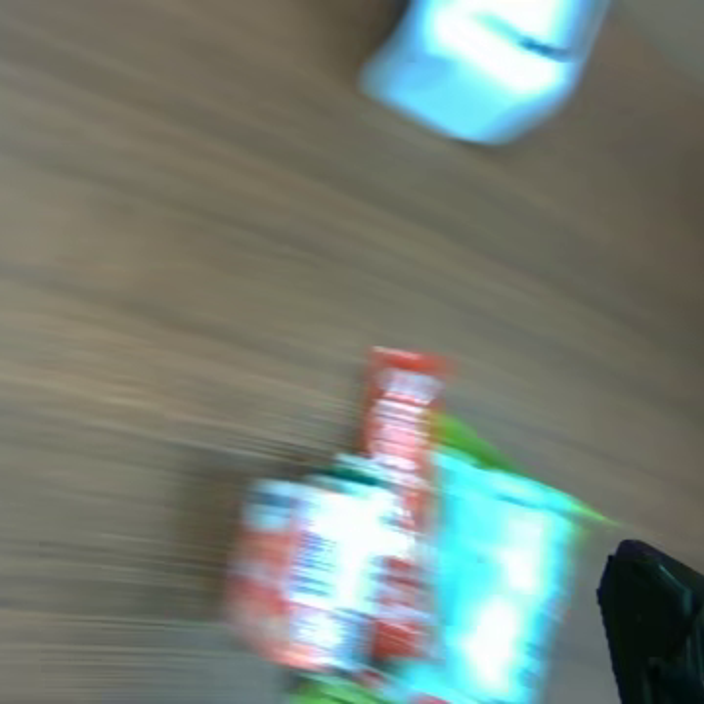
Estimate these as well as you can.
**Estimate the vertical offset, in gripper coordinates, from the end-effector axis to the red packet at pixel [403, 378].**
9.6 centimeters down

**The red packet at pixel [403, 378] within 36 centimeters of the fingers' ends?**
yes

